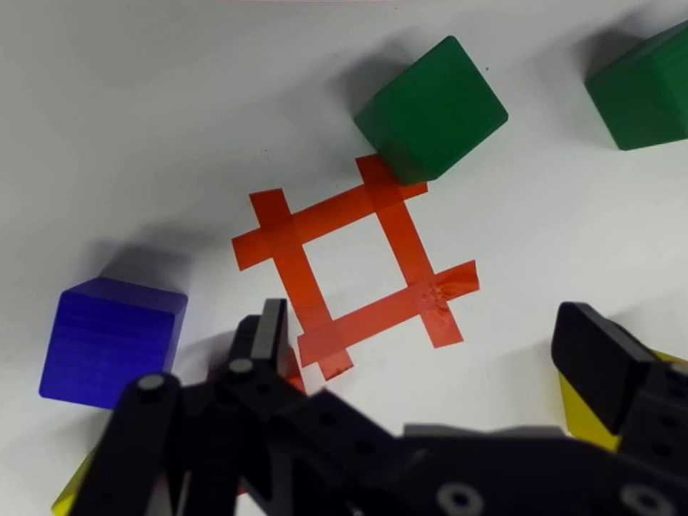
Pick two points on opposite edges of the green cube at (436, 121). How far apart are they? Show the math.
Physical size ≈ 4.9 cm
Edges: (399, 75), (464, 156)
Size in pixels = √((464 − 399)² + (156 − 75)²) = 104 px
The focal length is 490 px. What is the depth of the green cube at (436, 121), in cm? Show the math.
Depth = focal length × physical size ÷ size in pixels = 490 × 4.9 ÷ 104 = 23.1 cm
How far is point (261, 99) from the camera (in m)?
0.269
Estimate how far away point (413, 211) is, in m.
0.286
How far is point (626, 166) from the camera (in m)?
0.303
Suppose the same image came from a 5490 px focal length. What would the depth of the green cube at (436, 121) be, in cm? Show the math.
Depth = focal length × physical size ÷ size in pixels = 5490 × 4.9 ÷ 104 = 258.7 cm
